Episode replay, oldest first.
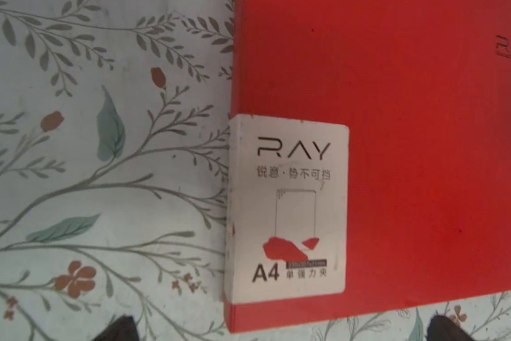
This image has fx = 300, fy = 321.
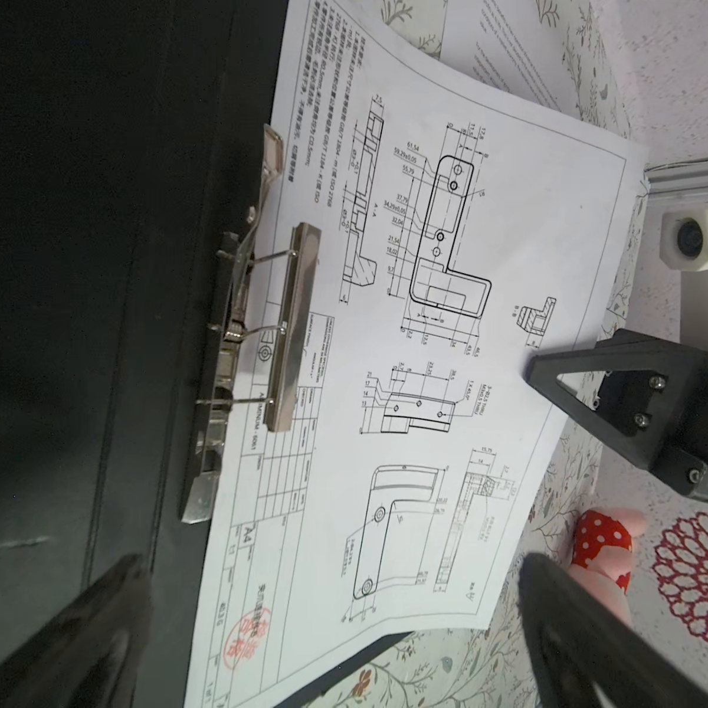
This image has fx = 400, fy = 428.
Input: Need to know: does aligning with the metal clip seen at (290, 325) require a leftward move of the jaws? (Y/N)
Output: Y
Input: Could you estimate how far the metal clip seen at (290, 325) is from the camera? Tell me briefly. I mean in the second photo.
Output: About 13.9 centimeters.
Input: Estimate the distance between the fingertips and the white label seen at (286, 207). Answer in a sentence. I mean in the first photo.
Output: It measures 6.1 centimeters.
